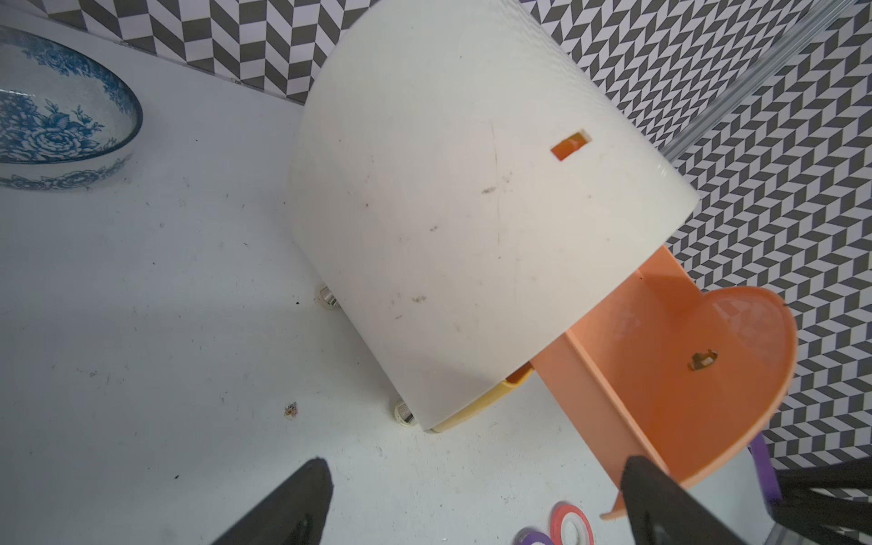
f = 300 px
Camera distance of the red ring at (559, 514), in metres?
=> 0.317 m
